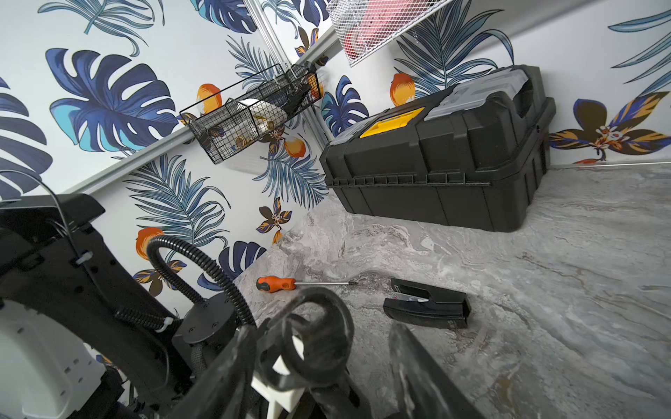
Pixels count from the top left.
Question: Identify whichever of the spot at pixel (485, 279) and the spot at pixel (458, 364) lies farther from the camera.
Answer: the spot at pixel (485, 279)

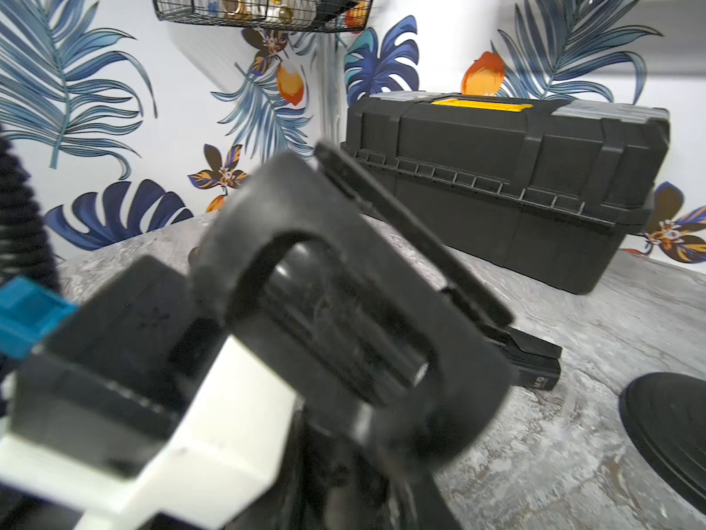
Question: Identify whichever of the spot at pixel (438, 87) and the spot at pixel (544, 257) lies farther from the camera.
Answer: the spot at pixel (438, 87)

